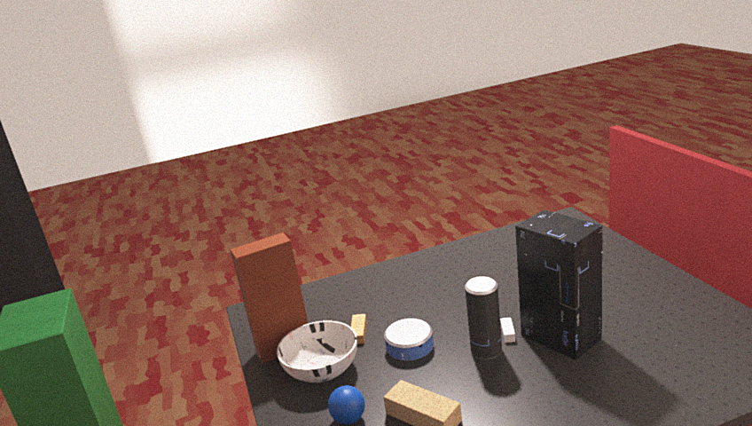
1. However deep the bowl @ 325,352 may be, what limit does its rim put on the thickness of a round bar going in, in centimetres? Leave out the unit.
13
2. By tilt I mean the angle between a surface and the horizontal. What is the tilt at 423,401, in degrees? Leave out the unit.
0
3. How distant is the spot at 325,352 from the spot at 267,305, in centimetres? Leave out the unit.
13
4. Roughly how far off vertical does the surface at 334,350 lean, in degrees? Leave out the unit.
50
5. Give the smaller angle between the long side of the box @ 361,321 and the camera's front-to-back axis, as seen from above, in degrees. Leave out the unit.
6
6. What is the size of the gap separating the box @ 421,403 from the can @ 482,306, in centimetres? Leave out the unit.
14
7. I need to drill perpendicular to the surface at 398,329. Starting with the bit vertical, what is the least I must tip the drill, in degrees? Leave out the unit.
0
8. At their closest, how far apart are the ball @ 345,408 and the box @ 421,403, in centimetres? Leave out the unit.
3
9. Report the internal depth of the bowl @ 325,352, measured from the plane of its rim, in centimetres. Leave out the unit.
5
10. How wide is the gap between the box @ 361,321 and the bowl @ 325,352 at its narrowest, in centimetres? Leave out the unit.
2
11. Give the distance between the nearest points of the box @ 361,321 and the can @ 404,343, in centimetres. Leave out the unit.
4
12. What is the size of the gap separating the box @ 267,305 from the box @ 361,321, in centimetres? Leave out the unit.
7
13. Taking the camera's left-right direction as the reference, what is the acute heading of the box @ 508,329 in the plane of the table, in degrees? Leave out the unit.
87
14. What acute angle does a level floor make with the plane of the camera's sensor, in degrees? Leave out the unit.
66
